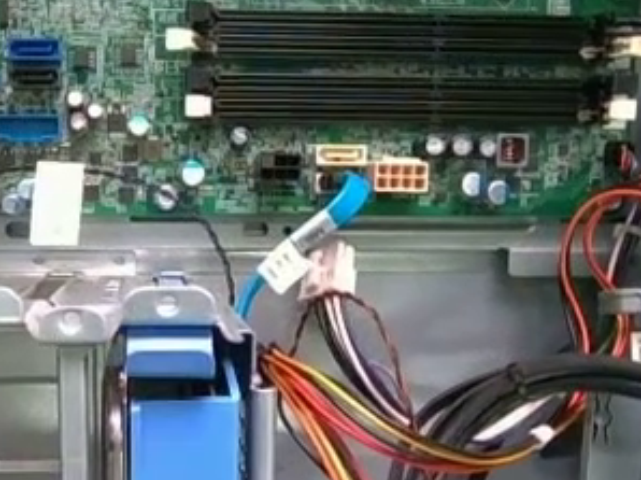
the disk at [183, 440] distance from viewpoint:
15.9 centimeters
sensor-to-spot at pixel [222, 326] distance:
16.2 centimeters
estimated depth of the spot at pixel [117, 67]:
29.1 centimeters
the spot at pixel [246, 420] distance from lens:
17.2 centimeters
